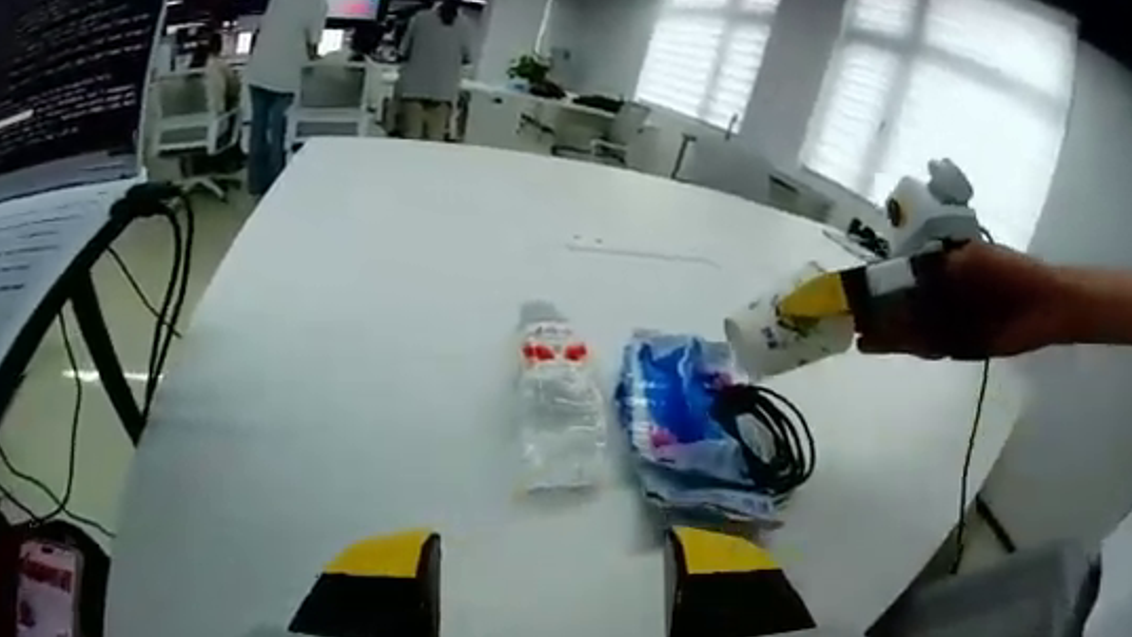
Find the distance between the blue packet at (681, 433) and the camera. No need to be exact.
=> The estimated depth of the blue packet at (681, 433) from the camera is 313 mm.
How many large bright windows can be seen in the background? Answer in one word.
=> Two
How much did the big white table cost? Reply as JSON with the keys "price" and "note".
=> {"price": null, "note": "The photo can't show what the table cost."}
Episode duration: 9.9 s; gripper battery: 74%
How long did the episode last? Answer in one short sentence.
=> The episode lasted 9.9 s.
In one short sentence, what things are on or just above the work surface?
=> There is a clear bottle, a blue packet, a coiled black cable and a patterned white cup held in a gripper.
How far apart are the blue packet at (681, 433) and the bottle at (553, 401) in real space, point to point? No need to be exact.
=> The distance separating the blue packet at (681, 433) and the bottle at (553, 401) is roughly 100 mm.
